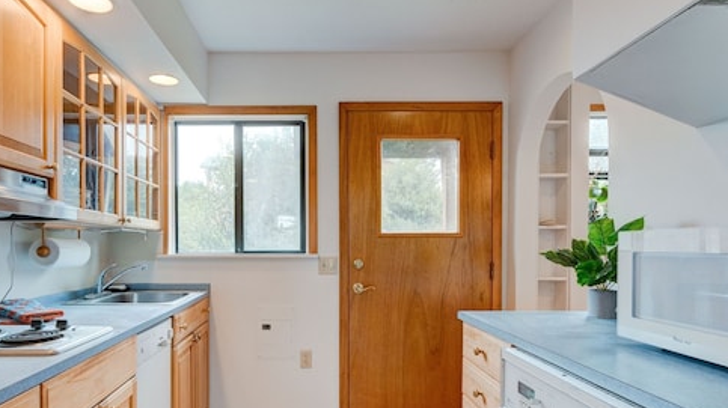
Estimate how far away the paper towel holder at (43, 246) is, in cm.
193.0
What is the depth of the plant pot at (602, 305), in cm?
163.5
